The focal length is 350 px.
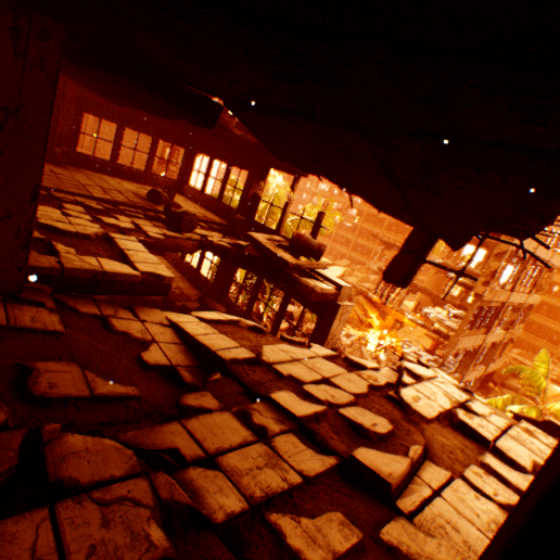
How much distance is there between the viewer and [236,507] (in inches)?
92.4

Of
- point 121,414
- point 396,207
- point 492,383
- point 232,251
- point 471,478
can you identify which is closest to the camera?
point 121,414

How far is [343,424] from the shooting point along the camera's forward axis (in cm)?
377

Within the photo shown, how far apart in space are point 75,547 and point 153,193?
408 inches

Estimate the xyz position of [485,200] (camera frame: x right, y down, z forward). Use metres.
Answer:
(1.93, -0.75, 3.33)

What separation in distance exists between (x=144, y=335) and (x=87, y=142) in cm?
2446

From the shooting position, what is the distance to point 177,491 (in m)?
2.23

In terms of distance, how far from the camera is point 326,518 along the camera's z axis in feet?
8.05

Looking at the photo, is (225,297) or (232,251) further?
(225,297)

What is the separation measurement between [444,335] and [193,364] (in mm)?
17981

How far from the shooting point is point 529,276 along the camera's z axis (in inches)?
931

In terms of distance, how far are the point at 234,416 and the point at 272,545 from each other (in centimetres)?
133

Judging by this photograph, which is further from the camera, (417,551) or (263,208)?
(263,208)

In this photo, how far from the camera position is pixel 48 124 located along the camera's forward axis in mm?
3579

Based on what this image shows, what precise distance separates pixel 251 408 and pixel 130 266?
10.7 ft

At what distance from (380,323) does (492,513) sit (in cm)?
3537

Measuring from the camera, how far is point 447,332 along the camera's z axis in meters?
19.4

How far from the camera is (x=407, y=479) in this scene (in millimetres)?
3178

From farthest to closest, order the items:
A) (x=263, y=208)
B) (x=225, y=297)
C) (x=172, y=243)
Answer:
(x=263, y=208), (x=225, y=297), (x=172, y=243)

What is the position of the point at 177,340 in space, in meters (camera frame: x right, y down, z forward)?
(-1.52, 0.88, 5.05)

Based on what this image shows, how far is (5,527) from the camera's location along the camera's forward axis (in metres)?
1.69

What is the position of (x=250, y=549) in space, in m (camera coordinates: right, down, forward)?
(-0.19, 1.65, 2.14)

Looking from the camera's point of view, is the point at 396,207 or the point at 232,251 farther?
the point at 232,251
